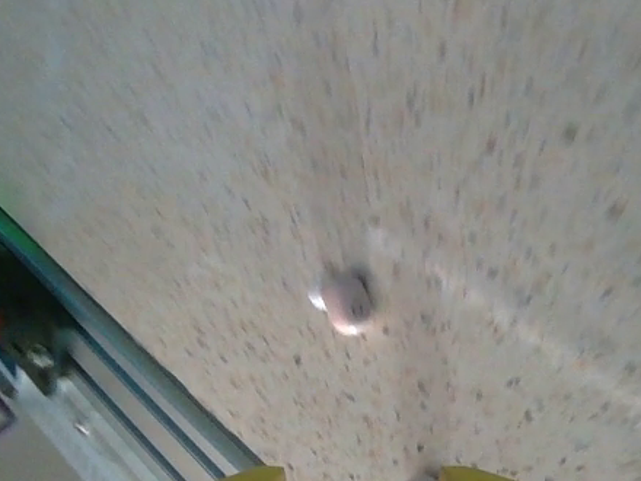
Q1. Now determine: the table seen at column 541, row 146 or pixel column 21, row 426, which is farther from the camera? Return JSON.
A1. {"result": "pixel column 21, row 426"}

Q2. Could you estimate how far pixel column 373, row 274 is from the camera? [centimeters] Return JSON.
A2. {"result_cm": 20.3}

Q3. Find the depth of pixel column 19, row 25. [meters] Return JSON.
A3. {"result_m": 0.330}

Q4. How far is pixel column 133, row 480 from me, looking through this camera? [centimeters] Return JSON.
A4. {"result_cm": 34.5}

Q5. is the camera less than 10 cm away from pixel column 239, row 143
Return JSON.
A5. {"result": false}

